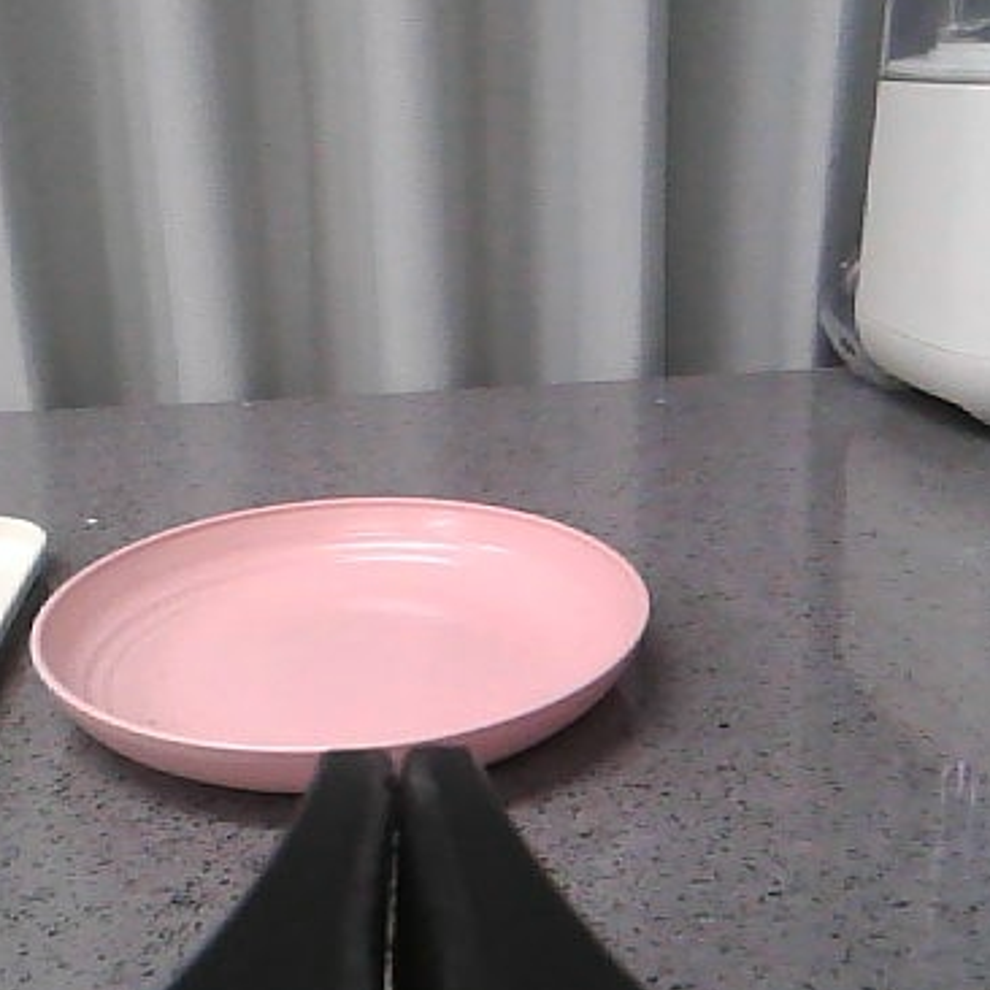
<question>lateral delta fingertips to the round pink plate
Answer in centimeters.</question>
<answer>left by 5.2 cm</answer>
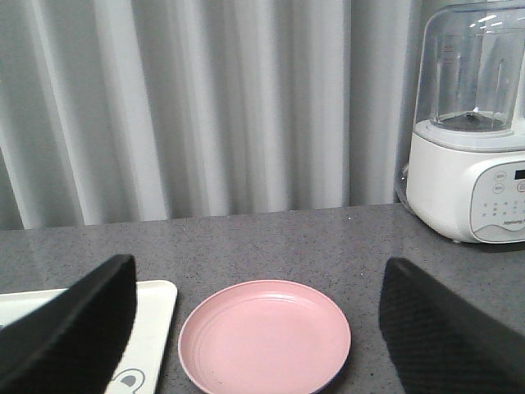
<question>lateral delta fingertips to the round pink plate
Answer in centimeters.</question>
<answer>right by 0.5 cm</answer>
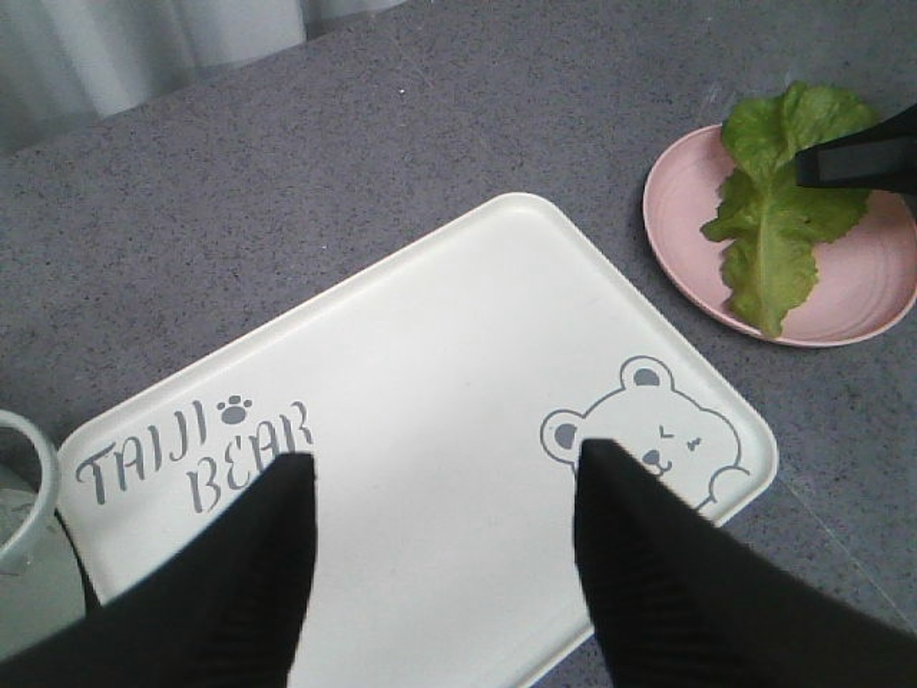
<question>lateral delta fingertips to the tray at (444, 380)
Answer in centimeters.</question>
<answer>right by 0.7 cm</answer>
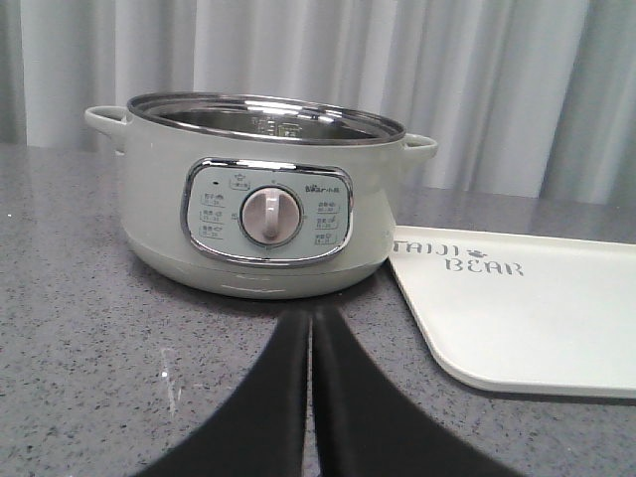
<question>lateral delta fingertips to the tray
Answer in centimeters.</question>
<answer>right by 17.4 cm</answer>
